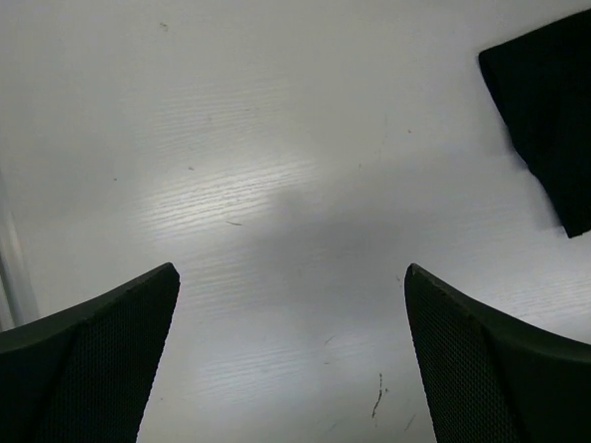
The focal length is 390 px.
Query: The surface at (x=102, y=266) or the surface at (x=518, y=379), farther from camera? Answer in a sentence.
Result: The surface at (x=102, y=266) is the farther one.
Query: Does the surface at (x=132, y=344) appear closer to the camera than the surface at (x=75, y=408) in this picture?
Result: No
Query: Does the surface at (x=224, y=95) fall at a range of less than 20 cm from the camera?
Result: No
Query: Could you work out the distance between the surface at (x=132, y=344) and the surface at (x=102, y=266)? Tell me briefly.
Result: Approximately 24.3 cm.
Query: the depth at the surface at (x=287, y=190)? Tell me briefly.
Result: 32.6 cm.
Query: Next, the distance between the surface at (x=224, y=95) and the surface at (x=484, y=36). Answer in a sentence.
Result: It comes to 22.3 cm.
